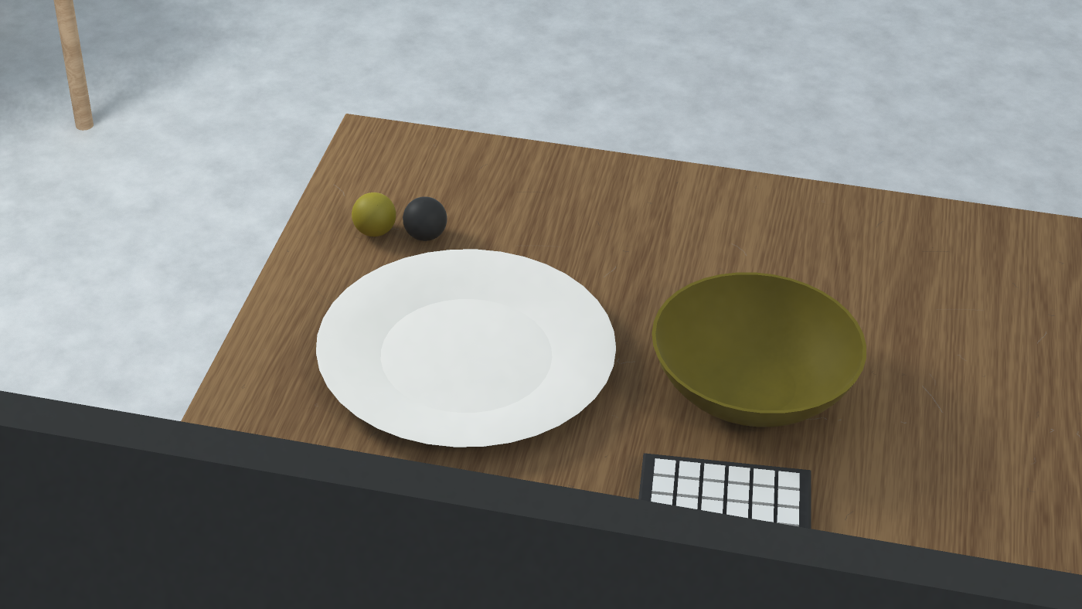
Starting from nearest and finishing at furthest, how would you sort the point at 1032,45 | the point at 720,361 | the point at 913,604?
1. the point at 913,604
2. the point at 720,361
3. the point at 1032,45

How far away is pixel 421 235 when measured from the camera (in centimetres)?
156.6

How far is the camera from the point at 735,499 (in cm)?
132.6

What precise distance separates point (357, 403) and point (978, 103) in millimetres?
1813

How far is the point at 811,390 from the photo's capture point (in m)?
1.436

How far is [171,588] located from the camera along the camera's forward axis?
2.594 ft

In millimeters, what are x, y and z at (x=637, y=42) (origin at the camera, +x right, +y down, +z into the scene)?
(167, -453, 3050)

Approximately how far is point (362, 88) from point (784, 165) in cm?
70.7

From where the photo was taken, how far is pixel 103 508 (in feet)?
2.510

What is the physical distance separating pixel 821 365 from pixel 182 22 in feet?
6.251

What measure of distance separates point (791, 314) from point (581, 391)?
19.7 cm

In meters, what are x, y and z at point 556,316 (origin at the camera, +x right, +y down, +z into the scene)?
(0.013, 0.010, 1.496)

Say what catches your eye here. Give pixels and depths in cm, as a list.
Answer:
- bowl (758, 348): 147.7 cm
- ball (424, 219): 155.9 cm

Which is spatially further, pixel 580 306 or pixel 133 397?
pixel 133 397

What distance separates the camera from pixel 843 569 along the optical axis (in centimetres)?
69.4

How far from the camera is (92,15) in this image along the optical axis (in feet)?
10.090

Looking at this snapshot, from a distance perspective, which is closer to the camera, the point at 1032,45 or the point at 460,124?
the point at 460,124

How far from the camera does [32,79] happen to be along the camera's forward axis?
2.913 metres
